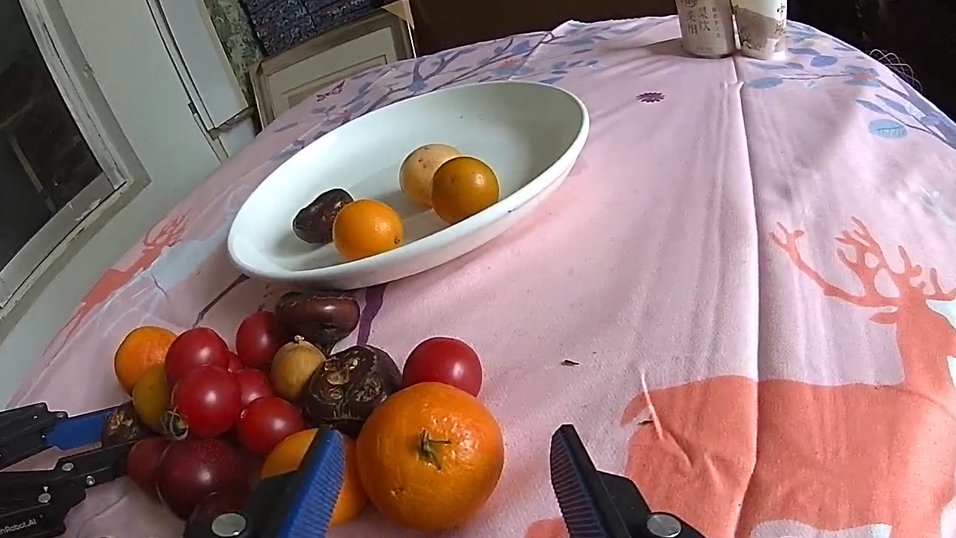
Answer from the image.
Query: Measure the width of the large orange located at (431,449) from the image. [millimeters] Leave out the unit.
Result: 43
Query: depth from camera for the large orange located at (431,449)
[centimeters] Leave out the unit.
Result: 12.4
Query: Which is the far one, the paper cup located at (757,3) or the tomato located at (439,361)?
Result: paper cup
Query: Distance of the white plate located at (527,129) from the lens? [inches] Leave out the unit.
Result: 12.6
